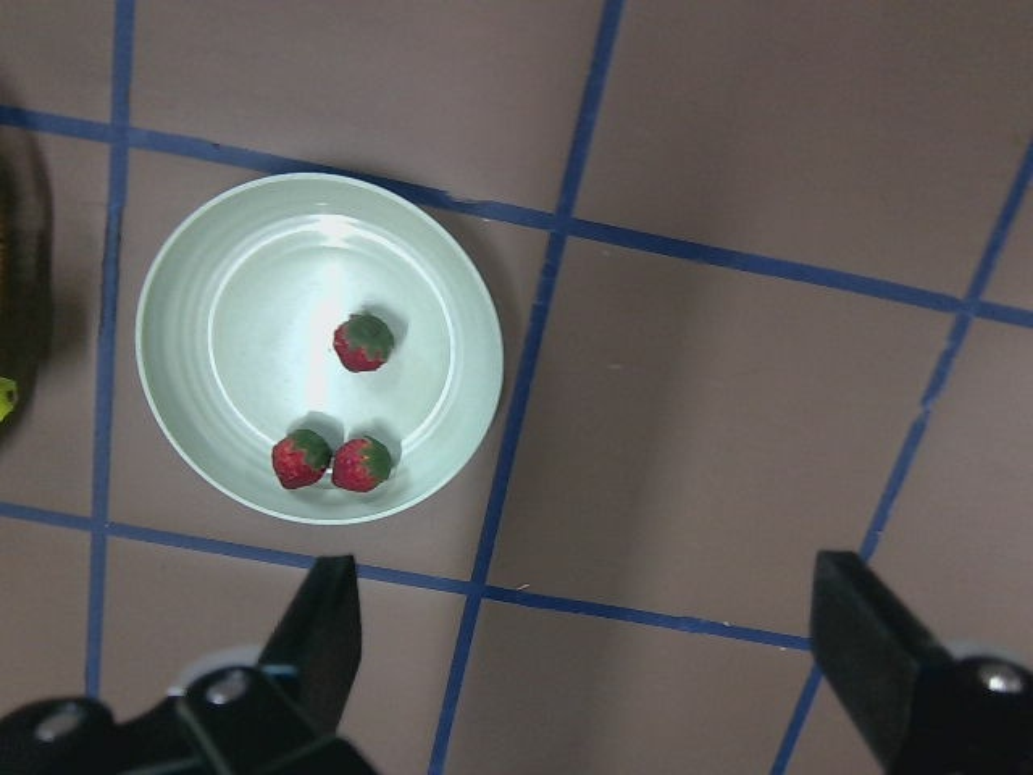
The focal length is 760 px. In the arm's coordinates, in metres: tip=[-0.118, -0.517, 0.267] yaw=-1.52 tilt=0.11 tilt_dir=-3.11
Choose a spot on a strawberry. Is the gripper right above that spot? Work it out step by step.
Strawberry: pixel (302, 452)
Spot straight below the gripper: (560, 297)
Error right in the image ≈ -0.146 m
Error up in the image ≈ -0.081 m
Image right, in the arm's axes = (cos(yaw), sin(yaw)) = (cos(-1.52), sin(-1.52)) = (0.051, -0.999)
Image up, in the arm's axes = (-sin(yaw), cos(yaw)) = (0.999, 0.051)
Move = error right × image right + error up × image up = -0.146 × (0.051, -0.999) + (-0.081) × (0.999, 0.051) = (-0.088, 0.142) m
New position = tip + move = (-0.118, -0.517) + (-0.088, 0.142) = (-0.206, -0.375) m
Distance to move = √((-0.088)² + 0.142²) = 0.167 m
Lined up (within 0.02 m)? 0.167 ≥ 0.02, so no
